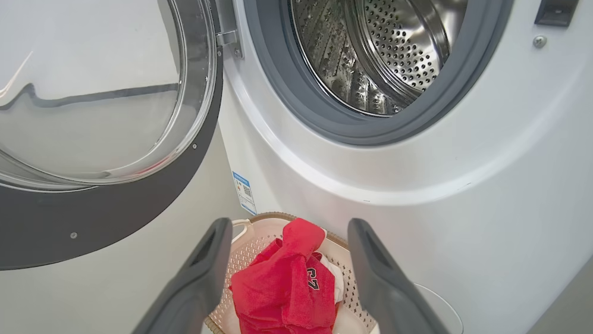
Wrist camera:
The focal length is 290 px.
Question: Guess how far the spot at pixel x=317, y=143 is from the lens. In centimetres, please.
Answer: 42.6

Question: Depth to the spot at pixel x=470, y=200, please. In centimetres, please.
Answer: 28.3

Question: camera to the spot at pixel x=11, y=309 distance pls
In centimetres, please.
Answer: 50.6

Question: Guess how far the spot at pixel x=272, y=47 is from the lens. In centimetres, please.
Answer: 42.8

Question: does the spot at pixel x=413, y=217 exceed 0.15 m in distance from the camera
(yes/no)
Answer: yes

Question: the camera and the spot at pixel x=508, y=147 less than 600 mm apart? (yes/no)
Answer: yes

